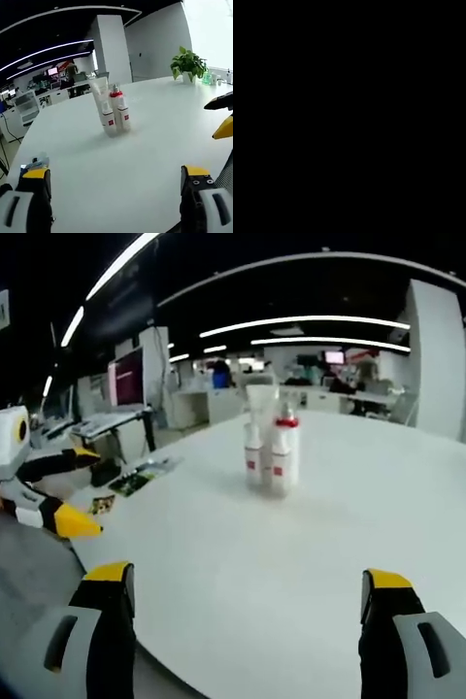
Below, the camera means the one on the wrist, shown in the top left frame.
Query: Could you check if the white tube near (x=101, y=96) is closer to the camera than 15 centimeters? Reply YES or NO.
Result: NO.
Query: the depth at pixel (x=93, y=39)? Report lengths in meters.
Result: 2.780 meters.
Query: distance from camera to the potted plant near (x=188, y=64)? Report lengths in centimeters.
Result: 77.8 centimeters.
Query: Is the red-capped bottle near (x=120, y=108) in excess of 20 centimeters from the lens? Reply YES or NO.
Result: YES.
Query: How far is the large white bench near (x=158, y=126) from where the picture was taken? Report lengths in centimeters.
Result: 37.5 centimeters.
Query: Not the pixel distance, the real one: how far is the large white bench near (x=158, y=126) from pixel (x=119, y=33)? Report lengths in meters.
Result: 3.070 meters.
